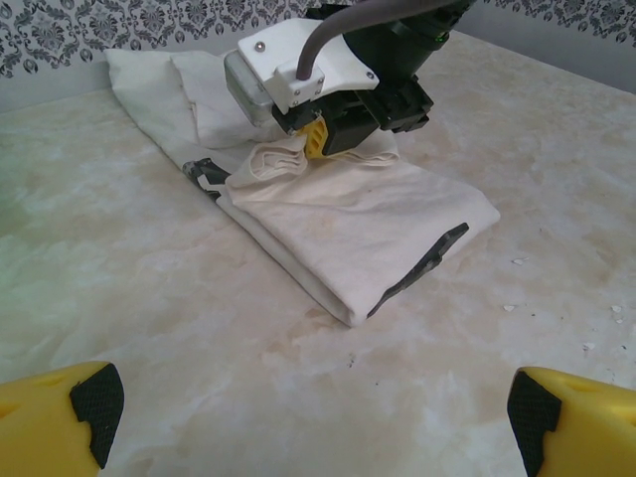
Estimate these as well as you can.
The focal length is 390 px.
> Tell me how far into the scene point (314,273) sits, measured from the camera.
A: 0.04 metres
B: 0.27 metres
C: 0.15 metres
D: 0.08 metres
B: 0.27 metres
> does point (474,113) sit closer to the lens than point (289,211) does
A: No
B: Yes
A: No
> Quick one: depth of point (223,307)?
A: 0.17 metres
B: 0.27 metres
B: 0.27 metres
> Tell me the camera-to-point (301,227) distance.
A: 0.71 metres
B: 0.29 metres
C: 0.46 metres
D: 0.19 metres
B: 0.29 metres
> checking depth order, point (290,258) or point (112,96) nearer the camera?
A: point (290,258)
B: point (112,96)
A: point (290,258)
